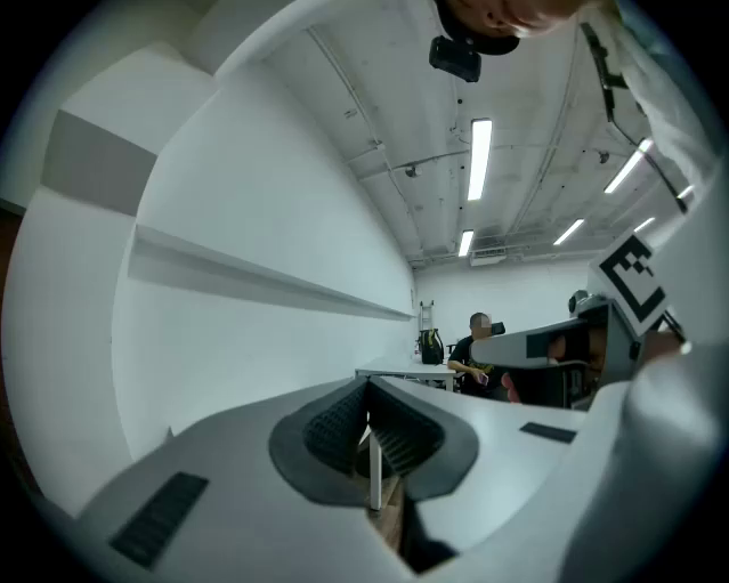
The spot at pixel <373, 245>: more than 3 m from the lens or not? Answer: no
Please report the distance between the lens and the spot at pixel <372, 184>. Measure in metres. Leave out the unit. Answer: 2.17
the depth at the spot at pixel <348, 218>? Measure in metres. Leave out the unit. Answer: 1.64
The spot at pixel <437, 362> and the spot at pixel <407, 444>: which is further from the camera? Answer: spot at pixel <437, 362>
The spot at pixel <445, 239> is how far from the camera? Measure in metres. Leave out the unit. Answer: 3.87
